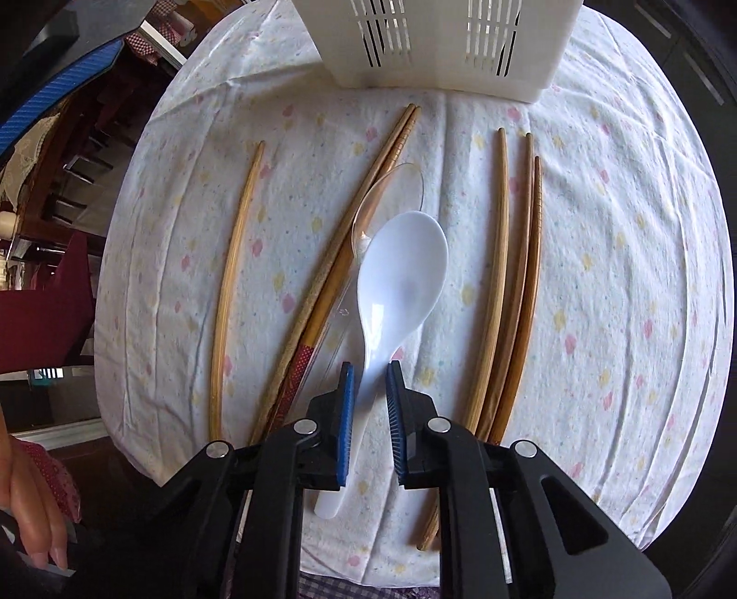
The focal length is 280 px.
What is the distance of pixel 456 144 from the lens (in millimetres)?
129

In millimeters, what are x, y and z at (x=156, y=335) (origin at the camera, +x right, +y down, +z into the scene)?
(-151, 22, 163)

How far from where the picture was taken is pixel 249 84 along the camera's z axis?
6.50 inches

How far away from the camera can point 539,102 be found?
0.391 ft

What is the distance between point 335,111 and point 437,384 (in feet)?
0.543

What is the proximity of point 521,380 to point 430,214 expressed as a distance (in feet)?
0.299

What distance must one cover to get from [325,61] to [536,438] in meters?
0.238

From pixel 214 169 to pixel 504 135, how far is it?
18.6 cm

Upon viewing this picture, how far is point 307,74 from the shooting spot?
15.3 cm

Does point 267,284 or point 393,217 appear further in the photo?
point 267,284

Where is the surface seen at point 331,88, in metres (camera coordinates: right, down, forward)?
(-0.023, -0.143, 0.148)

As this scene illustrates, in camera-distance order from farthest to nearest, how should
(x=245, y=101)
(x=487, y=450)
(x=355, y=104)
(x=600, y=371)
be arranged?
(x=245, y=101), (x=355, y=104), (x=600, y=371), (x=487, y=450)

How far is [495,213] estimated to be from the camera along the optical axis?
0.404 feet

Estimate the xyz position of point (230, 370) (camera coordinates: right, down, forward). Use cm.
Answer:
(-7.9, 3.8, 14.8)

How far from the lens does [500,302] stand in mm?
118

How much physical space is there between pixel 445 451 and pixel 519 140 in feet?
0.509

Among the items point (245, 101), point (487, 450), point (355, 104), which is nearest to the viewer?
point (487, 450)

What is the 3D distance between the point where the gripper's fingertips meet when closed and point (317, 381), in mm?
26

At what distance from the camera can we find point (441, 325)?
126 millimetres

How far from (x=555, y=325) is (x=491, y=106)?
5.00 inches

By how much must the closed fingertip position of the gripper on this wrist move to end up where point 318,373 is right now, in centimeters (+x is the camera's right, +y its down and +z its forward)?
(-2.5, -0.2, 0.7)

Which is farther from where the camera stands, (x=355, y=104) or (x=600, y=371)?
(x=355, y=104)

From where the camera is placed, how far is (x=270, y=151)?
153 mm

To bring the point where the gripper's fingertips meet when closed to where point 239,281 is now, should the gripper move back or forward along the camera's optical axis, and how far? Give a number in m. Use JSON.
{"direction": "forward", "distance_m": 0.021}

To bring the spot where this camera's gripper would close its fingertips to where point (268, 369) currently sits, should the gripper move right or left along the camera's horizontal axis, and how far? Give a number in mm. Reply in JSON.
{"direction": "left", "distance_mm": 53}

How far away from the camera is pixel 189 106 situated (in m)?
0.182

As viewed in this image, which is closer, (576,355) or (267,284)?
(576,355)
